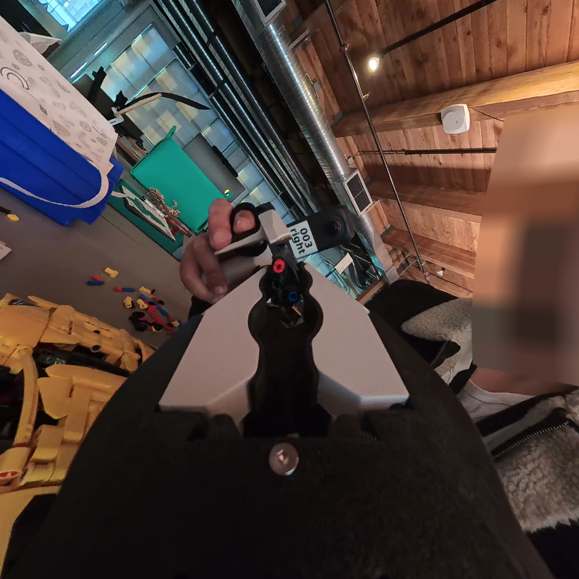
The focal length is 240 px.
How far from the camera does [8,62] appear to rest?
0.340 m

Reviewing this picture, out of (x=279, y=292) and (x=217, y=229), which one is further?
(x=217, y=229)

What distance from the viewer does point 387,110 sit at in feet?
10.118

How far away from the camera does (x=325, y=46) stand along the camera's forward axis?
10.581 ft

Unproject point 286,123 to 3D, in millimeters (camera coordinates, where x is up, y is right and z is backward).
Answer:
(3242, -56, -4753)

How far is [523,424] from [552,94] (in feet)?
8.305

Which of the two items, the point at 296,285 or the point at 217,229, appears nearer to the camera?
the point at 296,285

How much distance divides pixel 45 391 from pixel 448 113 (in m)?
3.121

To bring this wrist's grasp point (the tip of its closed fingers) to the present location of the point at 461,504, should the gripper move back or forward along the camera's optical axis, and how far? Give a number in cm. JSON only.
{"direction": "back", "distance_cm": 10.9}

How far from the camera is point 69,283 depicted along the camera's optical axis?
11.25 inches

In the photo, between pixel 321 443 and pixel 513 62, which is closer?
pixel 321 443

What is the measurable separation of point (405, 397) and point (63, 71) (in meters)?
7.411

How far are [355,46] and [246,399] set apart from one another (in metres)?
4.187

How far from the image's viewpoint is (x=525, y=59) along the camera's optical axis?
1.931 meters

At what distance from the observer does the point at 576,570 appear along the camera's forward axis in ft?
0.624

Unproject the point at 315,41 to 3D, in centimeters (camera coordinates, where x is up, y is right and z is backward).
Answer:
(334.2, 35.6, -327.7)

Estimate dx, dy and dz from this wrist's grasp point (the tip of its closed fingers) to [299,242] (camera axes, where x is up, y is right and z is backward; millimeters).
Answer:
(43, 12, -143)

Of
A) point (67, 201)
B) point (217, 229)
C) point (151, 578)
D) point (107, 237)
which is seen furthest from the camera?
point (107, 237)

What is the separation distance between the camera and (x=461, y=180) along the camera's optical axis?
10.485 feet

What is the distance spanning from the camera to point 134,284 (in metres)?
0.404

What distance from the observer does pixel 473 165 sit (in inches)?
114.89

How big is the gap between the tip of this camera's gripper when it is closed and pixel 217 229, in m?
0.087

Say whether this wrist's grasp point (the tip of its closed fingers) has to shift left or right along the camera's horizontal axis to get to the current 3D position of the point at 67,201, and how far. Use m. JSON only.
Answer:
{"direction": "left", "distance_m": 0.316}

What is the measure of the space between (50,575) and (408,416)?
7.2 cm

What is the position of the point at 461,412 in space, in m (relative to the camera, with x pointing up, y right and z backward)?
(-0.031, 0.044, -0.062)

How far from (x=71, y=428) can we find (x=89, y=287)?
0.847 feet

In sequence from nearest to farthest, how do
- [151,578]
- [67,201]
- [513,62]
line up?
[151,578] → [67,201] → [513,62]
